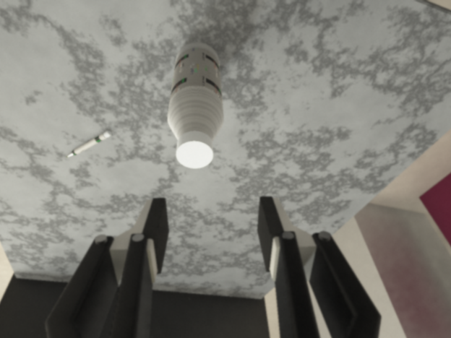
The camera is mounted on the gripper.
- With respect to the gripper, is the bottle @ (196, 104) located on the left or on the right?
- left
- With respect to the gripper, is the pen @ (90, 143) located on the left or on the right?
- left
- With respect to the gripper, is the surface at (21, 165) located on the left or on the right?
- left
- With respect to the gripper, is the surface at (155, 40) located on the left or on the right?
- left
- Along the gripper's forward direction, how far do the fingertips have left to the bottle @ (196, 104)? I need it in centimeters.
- approximately 12.1cm
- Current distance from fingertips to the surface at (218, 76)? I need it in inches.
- approximately 7.6in
